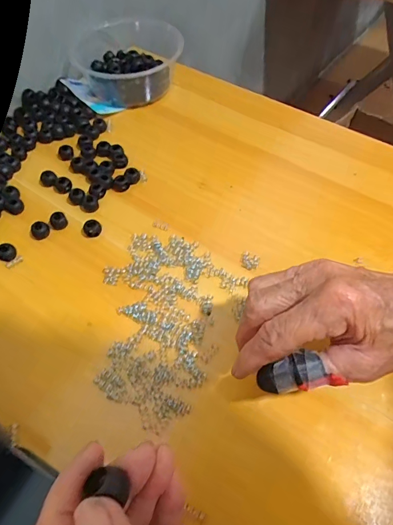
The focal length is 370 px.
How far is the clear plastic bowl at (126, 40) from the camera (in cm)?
50.3
